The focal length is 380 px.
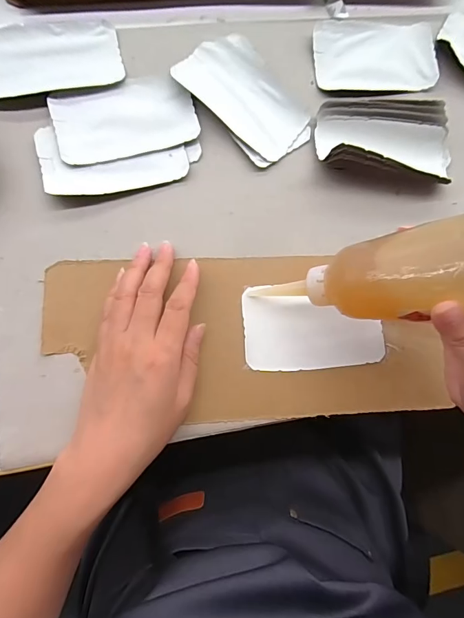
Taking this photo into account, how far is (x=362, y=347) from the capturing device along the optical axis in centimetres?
32.7

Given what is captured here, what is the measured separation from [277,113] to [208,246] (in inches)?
5.43

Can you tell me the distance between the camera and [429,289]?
22.4cm

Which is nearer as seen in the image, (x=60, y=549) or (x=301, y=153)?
(x=60, y=549)

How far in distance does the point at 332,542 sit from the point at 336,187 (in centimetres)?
33.1

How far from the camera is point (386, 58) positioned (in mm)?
366

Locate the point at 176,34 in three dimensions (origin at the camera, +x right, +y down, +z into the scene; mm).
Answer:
(-51, -251, 352)

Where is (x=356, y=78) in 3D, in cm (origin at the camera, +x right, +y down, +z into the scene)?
(11.8, -21.9, 36.4)

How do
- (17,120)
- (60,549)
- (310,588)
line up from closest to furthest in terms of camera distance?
(60,549)
(310,588)
(17,120)

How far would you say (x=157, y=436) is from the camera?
10.55 inches

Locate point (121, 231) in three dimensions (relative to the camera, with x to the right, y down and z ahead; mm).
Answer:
(-92, -65, 322)

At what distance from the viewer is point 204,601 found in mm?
269

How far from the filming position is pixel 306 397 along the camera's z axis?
31.7cm

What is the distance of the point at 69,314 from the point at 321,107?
285 millimetres

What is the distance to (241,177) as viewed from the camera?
1.108 ft

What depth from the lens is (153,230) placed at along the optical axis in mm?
326

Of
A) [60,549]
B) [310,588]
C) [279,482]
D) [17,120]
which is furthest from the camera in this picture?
[279,482]

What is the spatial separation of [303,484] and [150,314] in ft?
0.813

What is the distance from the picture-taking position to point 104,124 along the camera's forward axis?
1.081 ft

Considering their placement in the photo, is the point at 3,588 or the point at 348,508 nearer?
the point at 3,588

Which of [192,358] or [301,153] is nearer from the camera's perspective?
[192,358]

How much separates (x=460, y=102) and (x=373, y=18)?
116 millimetres

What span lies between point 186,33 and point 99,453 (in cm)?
36.6
